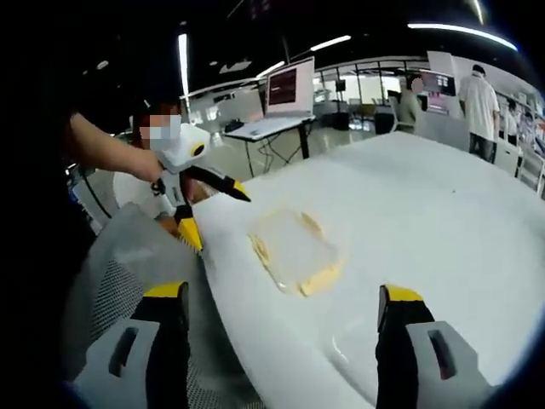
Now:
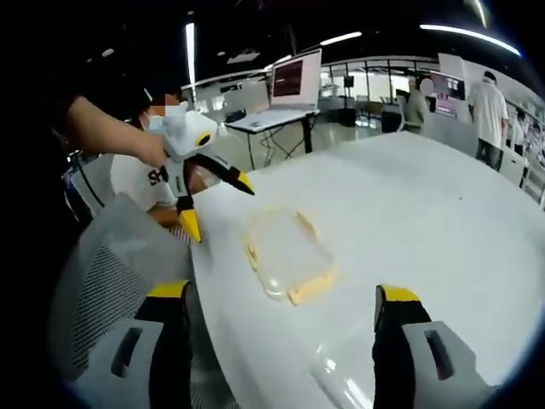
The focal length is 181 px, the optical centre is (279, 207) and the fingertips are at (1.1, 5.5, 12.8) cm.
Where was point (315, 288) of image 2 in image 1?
[323, 279]
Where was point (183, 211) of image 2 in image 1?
[183, 220]
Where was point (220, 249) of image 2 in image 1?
[229, 251]
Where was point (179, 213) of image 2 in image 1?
[178, 222]
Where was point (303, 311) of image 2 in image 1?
[314, 301]
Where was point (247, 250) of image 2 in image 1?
[257, 249]
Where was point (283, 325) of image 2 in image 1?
[297, 315]
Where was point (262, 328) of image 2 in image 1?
[277, 319]
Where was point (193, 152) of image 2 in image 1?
[188, 164]
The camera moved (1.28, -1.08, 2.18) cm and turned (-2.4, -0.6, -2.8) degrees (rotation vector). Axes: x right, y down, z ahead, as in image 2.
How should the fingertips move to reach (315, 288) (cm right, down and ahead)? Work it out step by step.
Match in image 1: (323, 279)
Lens distortion: small
Corrected for the turn = (323, 279) rotated by (2.4, 0.6, 2.8) degrees = (321, 273)
Shift in y = 273 - 288 = -15 px
Pixels from centre = 273 - 207 = 66 px
Depth = (focal length * move down - pixels from centre * move ahead) / shift = (181 * (-1.08) - 66 * 2.18) / (-15) = (-195.48 - 143.88) / (-15) = -339.36 / (-15) = 22.6 cm
Right of the camera: about 4.9 cm
Down from the camera: about 11.0 cm
From the fingertips = (right, down, depth) - fingertips = (4.9, 11.0, 22.6) - (1.1, 5.5, 12.8) = (3.8, 5.5, 9.8) cm
Between the fingers? no
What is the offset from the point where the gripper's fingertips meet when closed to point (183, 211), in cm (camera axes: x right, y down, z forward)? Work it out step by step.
Match in image 1: (183, 220)
Lens distortion: too large to triangulate
Estimated depth: about 23.0 cm
Right of the camera: about -13.5 cm
Down from the camera: about 0.6 cm
From the fingertips = (right, down, depth) - fingertips = (-13.5, 0.6, 23.0) - (1.1, 5.5, 12.8) = (-14.6, -4.9, 10.2) cm
Between the fingers? no
